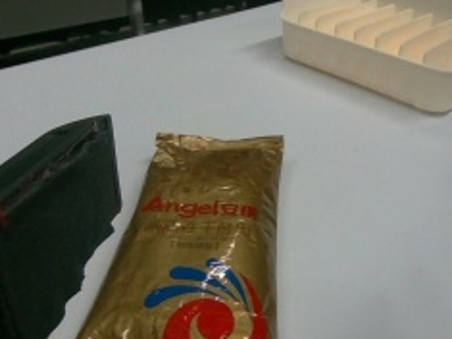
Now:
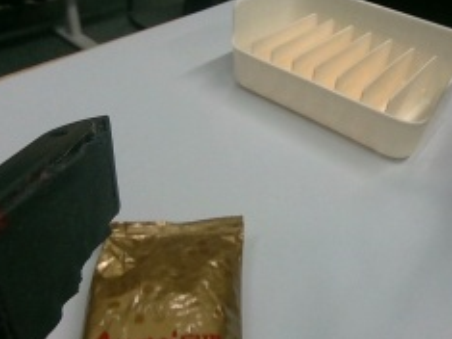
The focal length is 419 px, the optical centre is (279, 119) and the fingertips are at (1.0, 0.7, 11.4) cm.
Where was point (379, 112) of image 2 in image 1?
[416, 63]
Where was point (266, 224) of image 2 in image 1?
[305, 156]
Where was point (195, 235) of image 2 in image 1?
[239, 149]
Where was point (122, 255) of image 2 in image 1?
[176, 156]
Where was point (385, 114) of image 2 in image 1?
[421, 65]
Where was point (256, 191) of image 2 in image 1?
[299, 134]
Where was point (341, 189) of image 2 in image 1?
[379, 133]
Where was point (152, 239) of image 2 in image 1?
[202, 151]
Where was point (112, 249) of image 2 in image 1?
[167, 150]
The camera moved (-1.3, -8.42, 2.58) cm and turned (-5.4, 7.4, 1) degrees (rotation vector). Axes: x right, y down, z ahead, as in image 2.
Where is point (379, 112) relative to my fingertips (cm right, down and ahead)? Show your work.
Match in image 1: (416, 63)
Lens distortion: small
Corrected for the turn = (416, 63) rotated by (5.4, -7.4, -1) degrees = (359, 23)
Shift in y = 23 - 112 = -89 px
Pixels from centre = 23 - 119 = -96 px
Depth = (focal length * move down - pixels from centre * move ahead) / shift = (419 * (-8.42) - (-96) * 2.58) / (-89) = (-3527.98 - (-247.68)) / (-89) = -3280.3 / (-89) = 36.9 cm
Right of the camera = (x - centre x) * depth / focal length = (379 - 279) * 36.9 / 419 = 8.8 cm
Down from the camera = (y - centre y) * depth / focal length = (112 - 119) * 36.9 / 419 = -0.6 cm
From the fingertips = (right, down, depth) - fingertips = (8.8, -0.6, 36.9) - (1.0, 0.7, 11.4) = (7.8, -1.3, 25.5) cm
Would closing now pinch that exact spot? no
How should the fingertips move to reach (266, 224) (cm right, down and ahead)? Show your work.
Match in image 1: (305, 156)
Lens distortion: small
Corrected for the turn = (305, 156) rotated by (5.4, -7.4, -1) degrees = (251, 116)
Shift in y = 116 - 224 = -108 px
Pixels from centre = 116 - 119 = -3 px
Depth = (focal length * move down - pixels from centre * move ahead) / shift = (419 * (-8.42) - (-3) * 2.58) / (-108) = (-3527.98 - (-7.74)) / (-108) = -3520.24 / (-108) = 32.6 cm
Right of the camera = (x - centre x) * depth / focal length = (266 - 279) * 32.6 / 419 = -1.0 cm
Down from the camera = (y - centre y) * depth / focal length = (224 - 119) * 32.6 / 419 = 8.2 cm
From the fingertips = (right, down, depth) - fingertips = (-1.0, 8.2, 32.6) - (1.0, 0.7, 11.4) = (-2.0, 7.5, 21.2) cm
Would closing now pinch that exact spot? no
